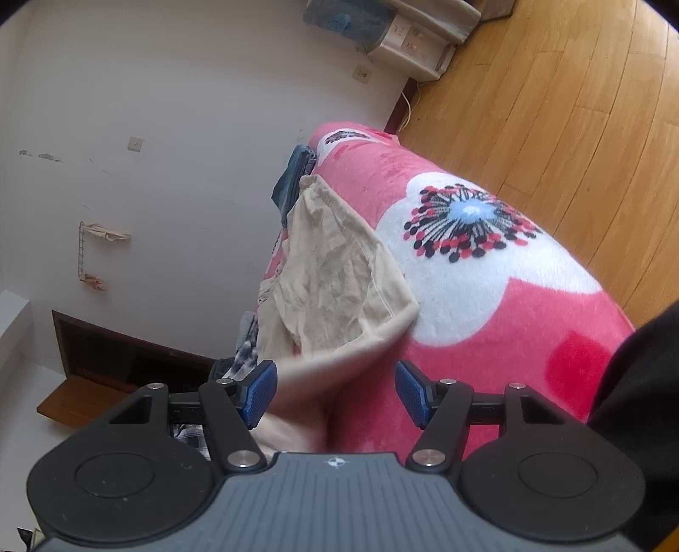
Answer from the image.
(1) Give me the range from the camera to the surface at (x=69, y=350).
A) 8.76 m
B) 2.02 m
C) 4.21 m
Solution: B
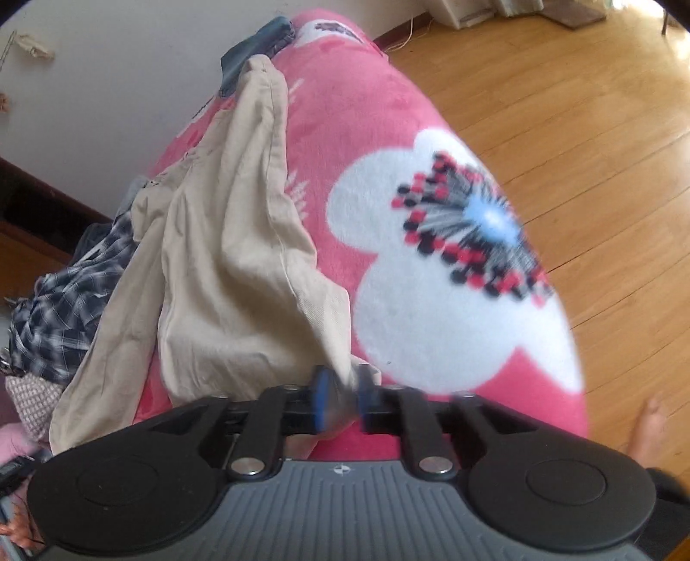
(2) Give me the range from the camera to the surface at (x=606, y=418).
A) 0.20 m
B) 0.29 m
C) 0.42 m
Solution: C
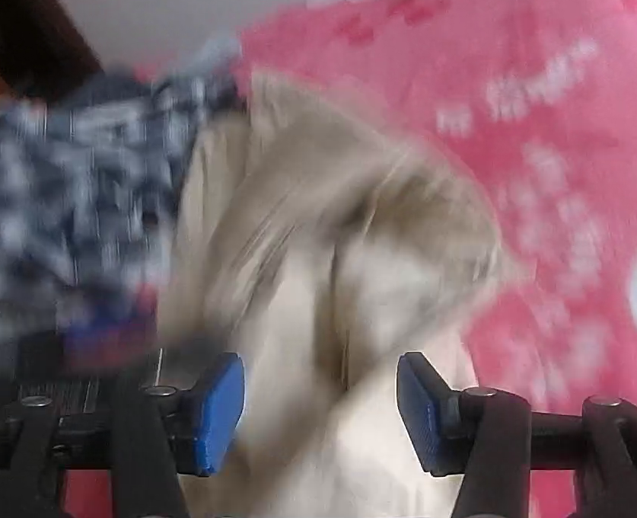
(3) Give me the range from the camera to the surface at (x=39, y=129).
A) 0.87 m
B) 0.60 m
Solution: B
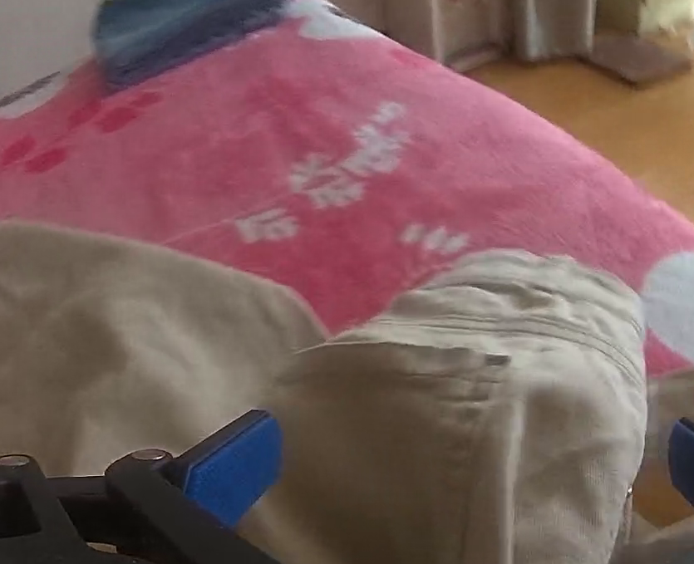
(4) Give me the range from the camera to the surface at (x=175, y=242).
A) 0.29 m
B) 0.60 m
C) 0.85 m
D) 0.42 m
Solution: D
